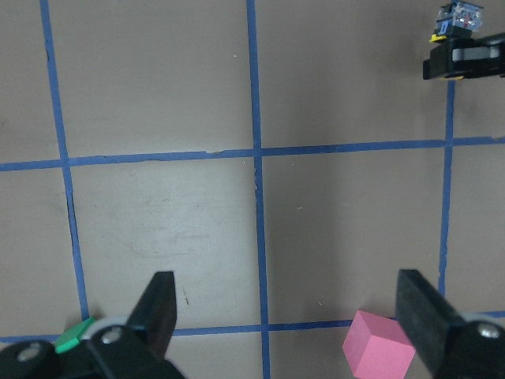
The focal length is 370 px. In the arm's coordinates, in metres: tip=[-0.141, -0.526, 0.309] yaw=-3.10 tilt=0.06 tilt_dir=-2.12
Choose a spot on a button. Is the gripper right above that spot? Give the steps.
Button: at (461, 16)
Spot straight below the gripper: (265, 181)
Gap right in the picture ≈ 0.184 m
Gap up in the picture ≈ 0.166 m
Picture right, in the arm's axes = (cos(yaw), sin(yaw)) = (cos(-3.10), sin(-3.10)) = (-0.999, -0.042)
Picture up, in the arm's axes = (-sin(yaw), cos(yaw)) = (0.042, -0.999)
Move = gap right × picture right + gap up × picture up = 0.184 × (-0.999, -0.042) + 0.166 × (0.042, -0.999) = (-0.177, -0.174) m
Target = tip + move = (-0.141, -0.526) + (-0.177, -0.174) = (-0.318, -0.700) m
Length of the move = √((-0.177)² + (-0.174)²) = 0.248 m
Lined up (within 0.02 m)? 0.248 ≥ 0.02, so no
